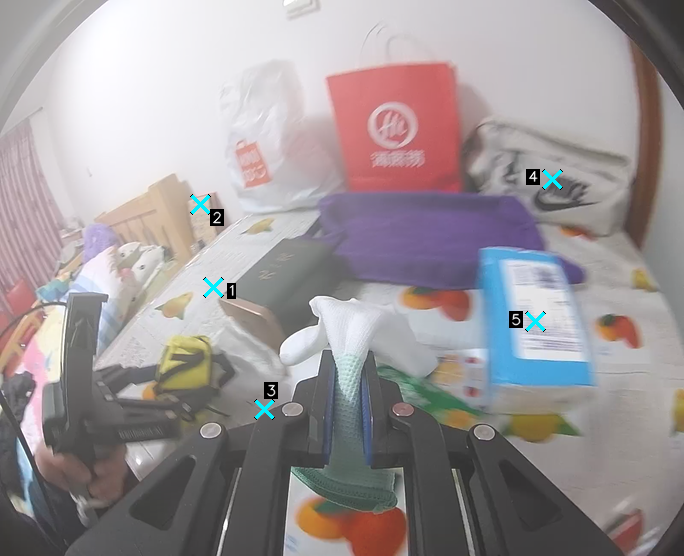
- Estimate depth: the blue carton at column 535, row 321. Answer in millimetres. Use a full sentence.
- From the lens, the blue carton at column 535, row 321 is about 170 mm away.
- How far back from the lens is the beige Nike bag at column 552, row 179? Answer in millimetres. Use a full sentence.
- The range from the camera to the beige Nike bag at column 552, row 179 is 317 mm.
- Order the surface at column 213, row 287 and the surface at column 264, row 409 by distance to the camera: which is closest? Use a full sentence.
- Measured from the camera, the closer of the surface at column 213, row 287 and the surface at column 264, row 409 is the surface at column 264, row 409.
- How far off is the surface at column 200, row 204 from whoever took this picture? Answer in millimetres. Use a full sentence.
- The surface at column 200, row 204 has a depth from the camera of 823 mm.
